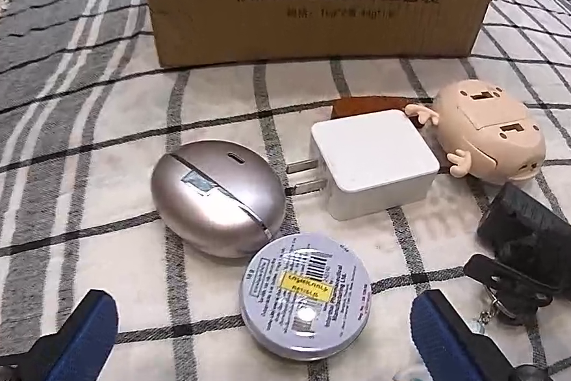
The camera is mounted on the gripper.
A grasp on the round tin requires a jaw opening of about 0.048 meters.
Ranking the beige round toy and the round tin by depth, the farther comes out as the beige round toy.
